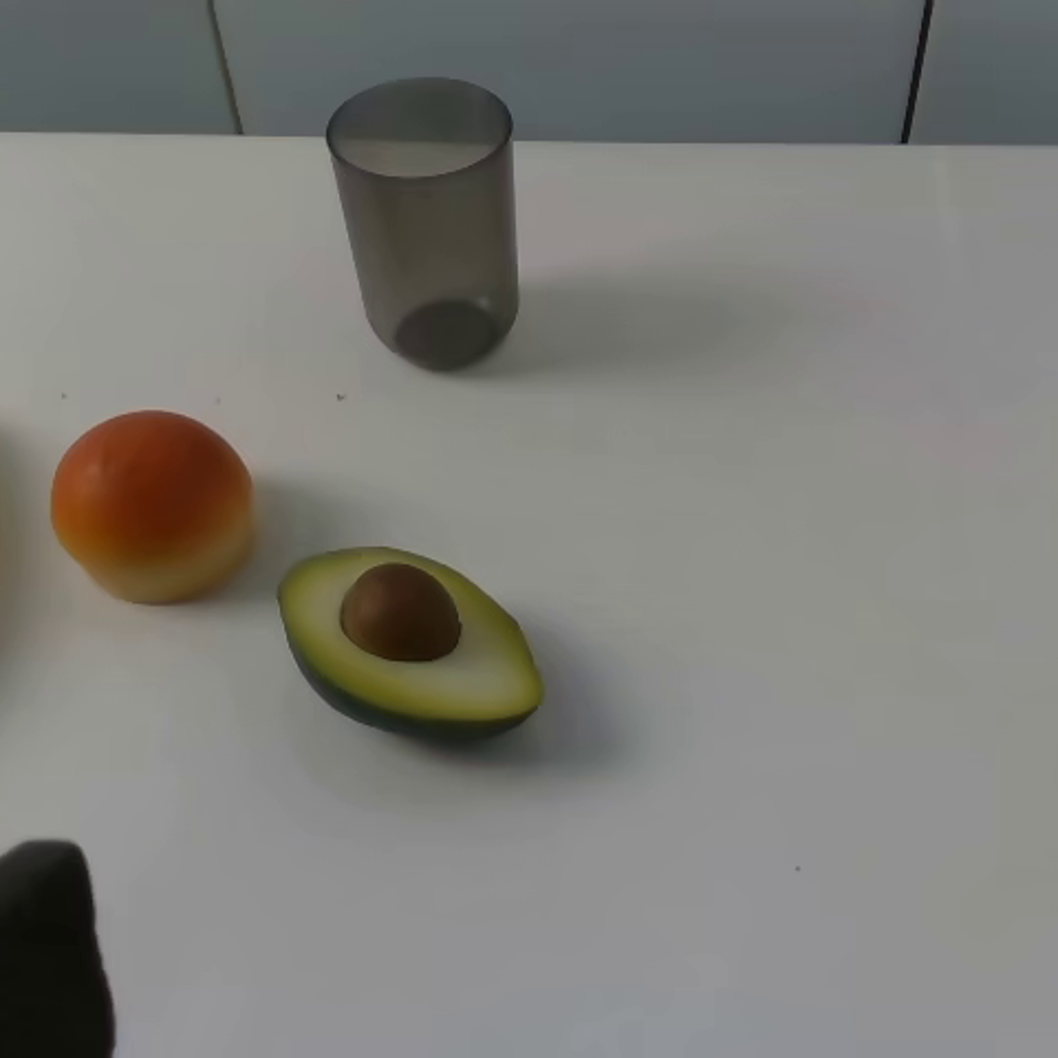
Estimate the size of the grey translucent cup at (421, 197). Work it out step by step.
True size ~ 11.5 cm
Edges: (417, 80), (428, 369)
Size in pixels = sqrt((428 - 417)**2 + (369 - 80)**2) = 289 px
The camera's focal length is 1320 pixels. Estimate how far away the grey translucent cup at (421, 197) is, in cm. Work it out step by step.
Depth = focal length * true size / size in pixels = 1320 * 11.5 / 289 = 52.5 cm
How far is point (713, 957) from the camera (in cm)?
38.0
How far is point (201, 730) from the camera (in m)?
0.438
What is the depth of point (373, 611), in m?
0.411
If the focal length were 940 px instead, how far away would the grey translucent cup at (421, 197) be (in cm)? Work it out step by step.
Depth = focal length * true size / size in pixels = 940 * 11.5 / 289 = 37.4 cm
